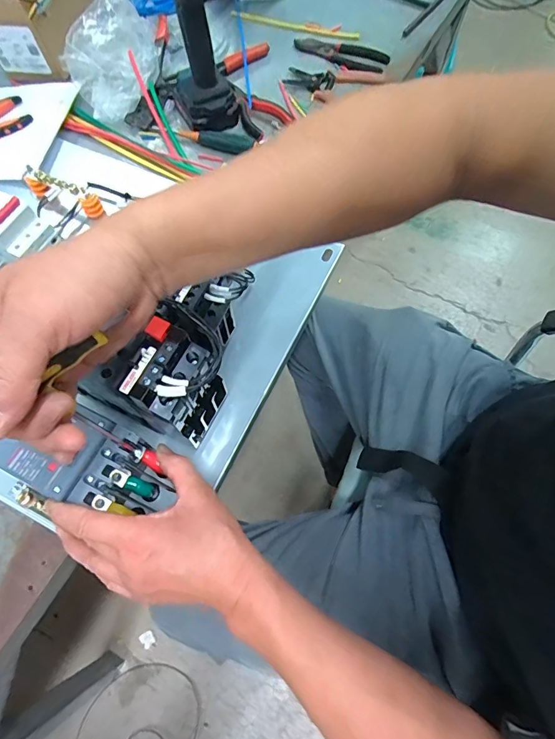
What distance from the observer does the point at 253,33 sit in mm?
708

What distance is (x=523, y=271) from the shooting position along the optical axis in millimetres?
1212

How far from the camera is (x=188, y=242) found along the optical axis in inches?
9.76

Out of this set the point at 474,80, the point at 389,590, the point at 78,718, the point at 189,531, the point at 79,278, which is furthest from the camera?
the point at 78,718

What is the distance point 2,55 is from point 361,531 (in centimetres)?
85.2

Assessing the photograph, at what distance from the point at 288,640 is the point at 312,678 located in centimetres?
2.9

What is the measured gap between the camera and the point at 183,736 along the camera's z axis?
814 mm

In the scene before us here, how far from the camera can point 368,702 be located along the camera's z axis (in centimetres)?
28.8

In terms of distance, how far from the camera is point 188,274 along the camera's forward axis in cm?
26.4

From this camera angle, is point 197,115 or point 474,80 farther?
point 197,115

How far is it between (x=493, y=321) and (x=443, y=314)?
0.143 meters

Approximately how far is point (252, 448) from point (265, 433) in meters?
0.053

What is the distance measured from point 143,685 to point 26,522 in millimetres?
683

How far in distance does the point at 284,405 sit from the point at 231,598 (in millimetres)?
777

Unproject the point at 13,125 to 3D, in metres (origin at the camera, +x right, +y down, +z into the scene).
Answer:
(-0.377, -0.349, 0.591)

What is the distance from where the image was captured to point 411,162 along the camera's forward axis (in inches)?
10.90

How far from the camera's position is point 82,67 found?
598 millimetres

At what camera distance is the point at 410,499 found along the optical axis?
0.458 m

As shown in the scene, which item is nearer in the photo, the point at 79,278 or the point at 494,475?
the point at 79,278

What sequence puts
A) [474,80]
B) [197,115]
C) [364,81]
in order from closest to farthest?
[474,80] → [197,115] → [364,81]

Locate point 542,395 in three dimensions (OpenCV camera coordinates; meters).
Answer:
(0.283, 0.028, 0.442)

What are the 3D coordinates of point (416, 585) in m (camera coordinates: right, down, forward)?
(0.147, 0.228, 0.437)

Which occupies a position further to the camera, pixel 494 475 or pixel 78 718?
pixel 78 718
